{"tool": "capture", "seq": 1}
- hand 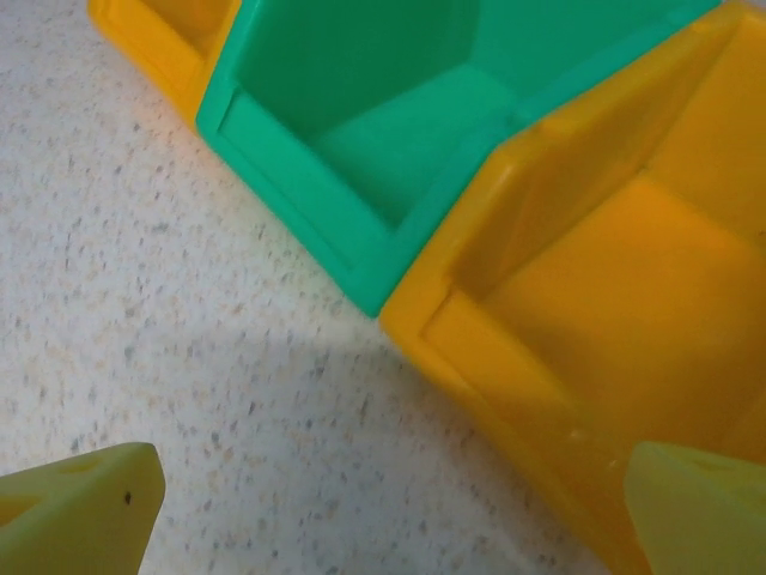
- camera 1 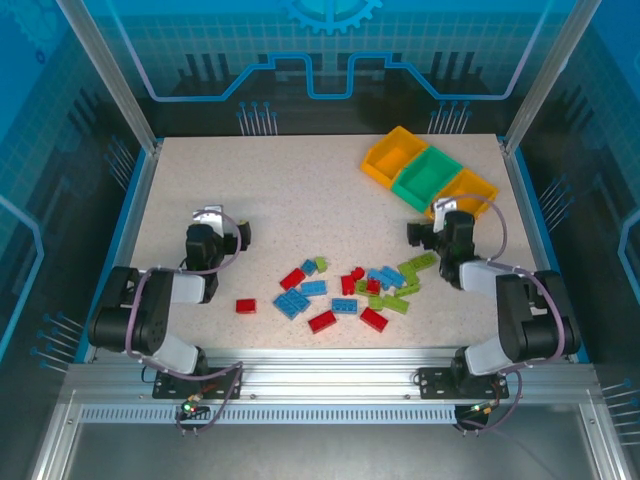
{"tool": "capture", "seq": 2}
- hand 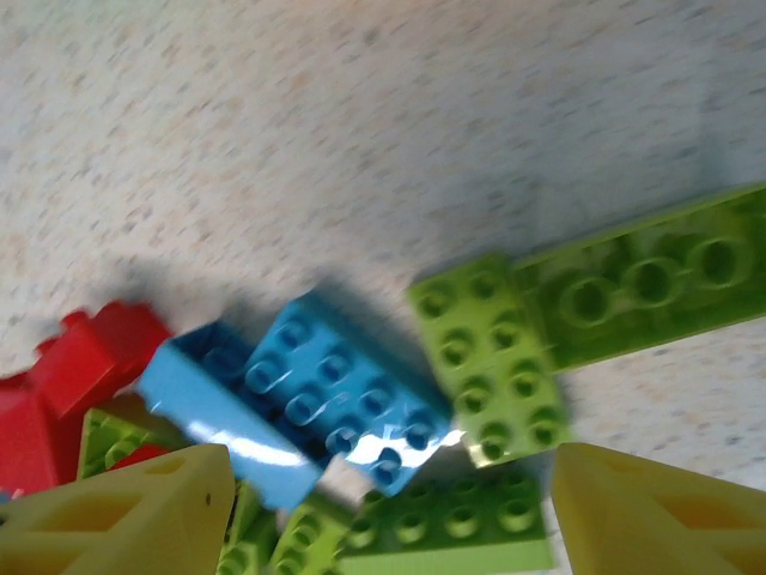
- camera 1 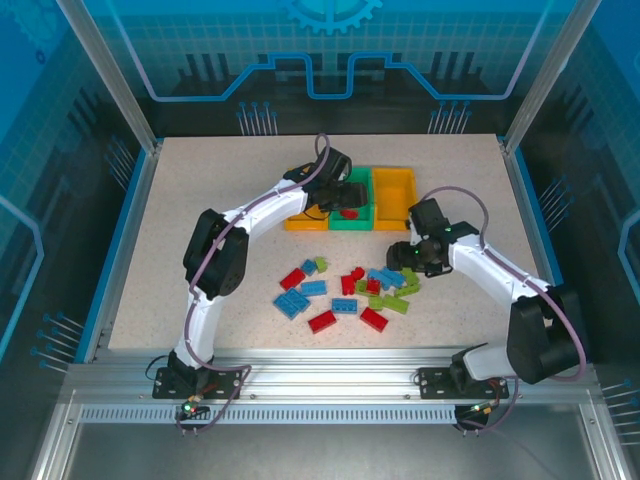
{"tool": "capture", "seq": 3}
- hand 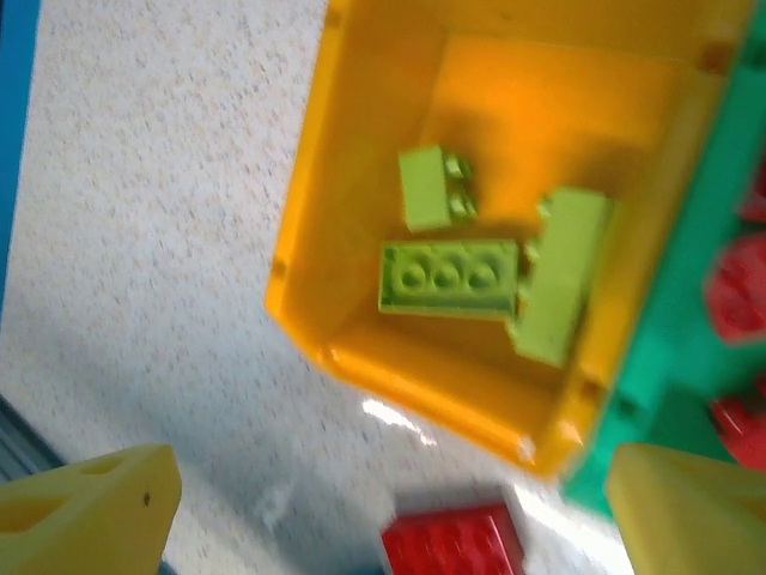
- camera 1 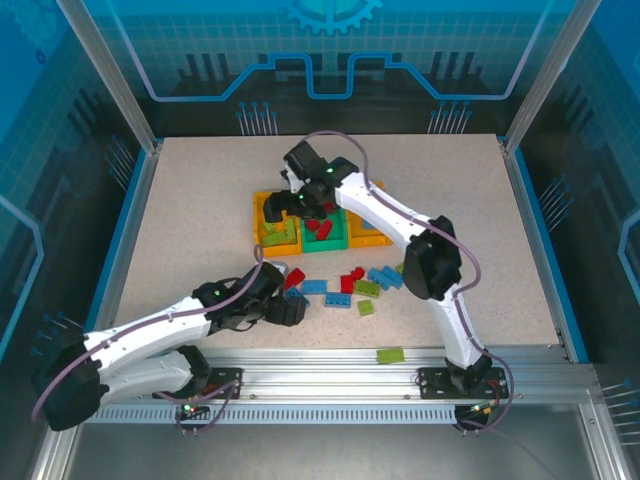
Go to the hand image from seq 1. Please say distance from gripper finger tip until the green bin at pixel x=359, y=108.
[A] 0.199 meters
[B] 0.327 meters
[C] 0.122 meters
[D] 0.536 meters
A
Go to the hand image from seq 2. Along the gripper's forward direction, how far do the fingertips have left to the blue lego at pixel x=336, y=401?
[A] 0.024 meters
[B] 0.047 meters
B
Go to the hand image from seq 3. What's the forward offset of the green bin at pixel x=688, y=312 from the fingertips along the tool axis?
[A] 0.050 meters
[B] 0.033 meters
B
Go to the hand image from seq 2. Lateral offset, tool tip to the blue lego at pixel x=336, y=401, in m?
0.016 meters left.
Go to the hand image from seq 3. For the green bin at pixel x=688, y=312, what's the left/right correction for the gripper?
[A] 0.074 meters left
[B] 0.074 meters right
B
